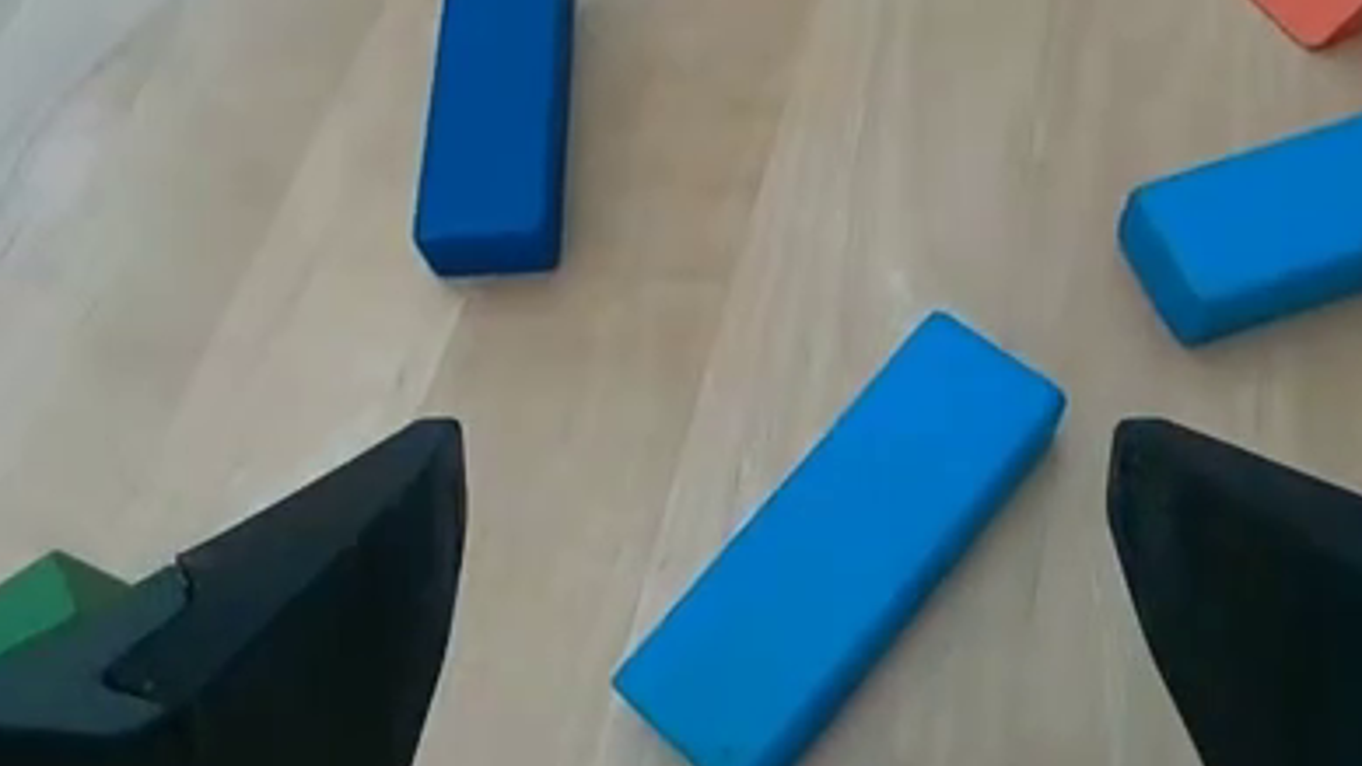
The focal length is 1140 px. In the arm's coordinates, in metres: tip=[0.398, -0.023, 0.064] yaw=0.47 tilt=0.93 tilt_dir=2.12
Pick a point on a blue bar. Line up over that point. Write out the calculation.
Blue bar: at (842, 564)
Going straight down, the gripper lands at: (791, 648)
Gap right in the image ≈ 0.008 m
Gap up in the image ≈ 0.012 m
Image right, in the arm's axes = (cos(yaw), sin(yaw)) = (cos(0.47), sin(0.47)) = (0.892, 0.453)
Image up, in the arm's axes = (-sin(yaw), cos(yaw)) = (-0.453, 0.892)
Move = gap right · image right + gap up · image up = 0.008 · (0.892, 0.453) + 0.012 · (-0.453, 0.892) = (0.002, 0.014) m
Target = tip + move = (0.398, -0.023) + (0.002, 0.014) = (0.400, -0.009) m
Length of the move = √(0.002² + 0.014²) = 0.014 m
Lined up before the move (within 0.02 m)? 0.014 < 0.02, so yes
